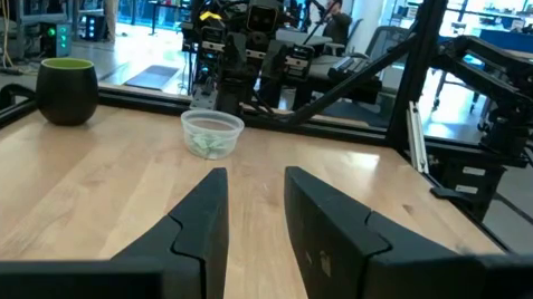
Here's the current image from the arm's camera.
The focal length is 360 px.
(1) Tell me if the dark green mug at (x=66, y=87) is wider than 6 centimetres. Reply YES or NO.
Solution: YES
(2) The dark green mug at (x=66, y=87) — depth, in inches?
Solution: Looks like 23.3 inches.
